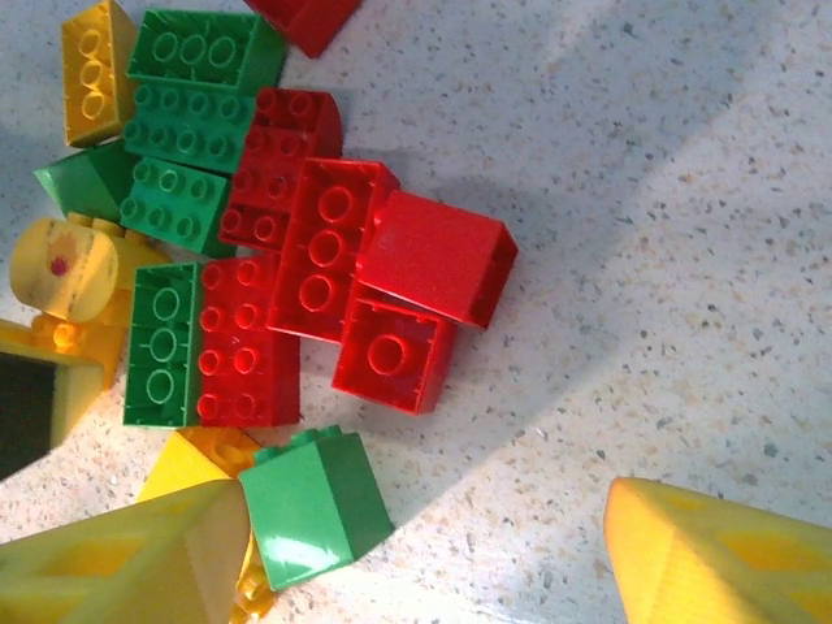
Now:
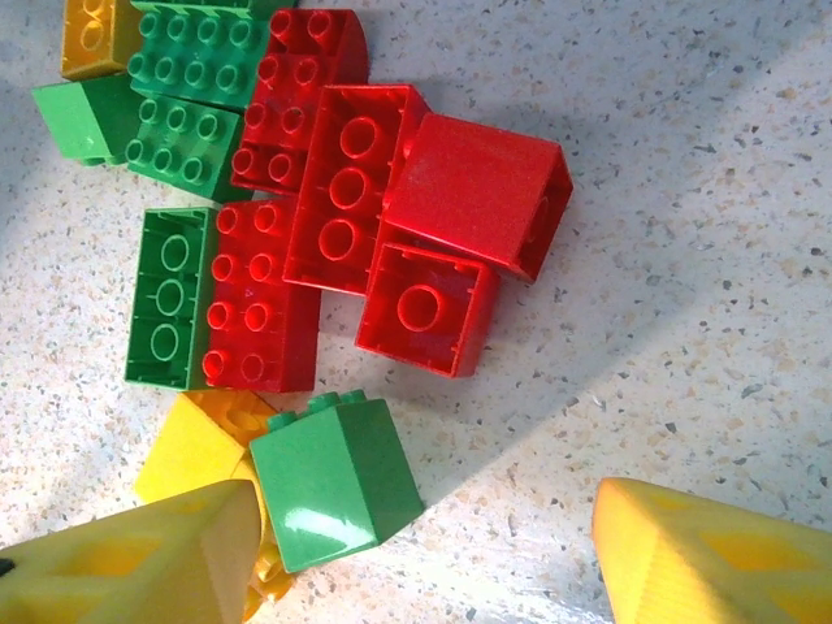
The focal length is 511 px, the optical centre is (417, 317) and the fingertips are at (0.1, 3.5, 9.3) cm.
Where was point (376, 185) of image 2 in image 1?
[350, 246]
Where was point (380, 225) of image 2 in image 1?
[353, 282]
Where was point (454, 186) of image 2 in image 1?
[416, 252]
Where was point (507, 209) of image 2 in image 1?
[460, 273]
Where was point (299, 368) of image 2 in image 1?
[285, 405]
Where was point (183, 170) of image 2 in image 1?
[176, 227]
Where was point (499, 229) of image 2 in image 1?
[454, 289]
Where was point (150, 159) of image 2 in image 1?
[143, 216]
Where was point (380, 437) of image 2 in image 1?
[354, 467]
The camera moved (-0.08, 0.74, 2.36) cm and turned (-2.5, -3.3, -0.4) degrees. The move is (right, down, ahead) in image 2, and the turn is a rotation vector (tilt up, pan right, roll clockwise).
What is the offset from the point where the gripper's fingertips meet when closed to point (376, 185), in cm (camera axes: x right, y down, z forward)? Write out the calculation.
Same point in image 1: (350, 246)
Lens distortion: small
With the camera's turn undone = (350, 246) rotated by (2.5, 3.3, 0.4) degrees = (380, 223)
Shift in y = 223 - 185 = 38 px
Pixels from centre = 223 - 317 = -94 px
Depth = (focal length * move down - pixels from centre * move ahead) / shift = (511 * 0.74 - (-94) * 2.36) / 38 = (378.14 - (-221.84)) / 38 = 599.98 / 38 = 15.8 cm
Right of the camera = (x - centre x) * depth / focal length = (376 - 417) * 15.8 / 511 = -1.3 cm
Down from the camera = (y - centre y) * depth / focal length = (185 - 317) * 15.8 / 511 = -4.1 cm
Offset = (right, down, depth) - fingertips = (-1.3, -4.1, 15.8) - (0.1, 3.5, 9.3) = (-1.4, -7.6, 6.5) cm
Between the fingers? no
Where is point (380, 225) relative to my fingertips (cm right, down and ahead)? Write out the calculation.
Same point in image 1: (353, 282)
Lens distortion: small
With the camera's turn undone = (353, 282) rotated by (2.5, 3.3, 0.4) degrees = (383, 259)
Shift in y = 259 - 225 = 34 px
Pixels from centre = 259 - 317 = -58 px
Depth = (focal length * move down - pixels from centre * move ahead) / shift = (511 * 0.74 - (-58) * 2.36) / 34 = (378.14 - (-136.88)) / 34 = 515.02 / 34 = 15.1 cm
Right of the camera = (x - centre x) * depth / focal length = (380 - 417) * 15.1 / 511 = -1.1 cm
Down from the camera = (y - centre y) * depth / focal length = (225 - 317) * 15.1 / 511 = -2.7 cm
Offset = (right, down, depth) - fingertips = (-1.1, -2.7, 15.1) - (0.1, 3.5, 9.3) = (-1.2, -6.2, 5.8) cm
Between the fingers? no
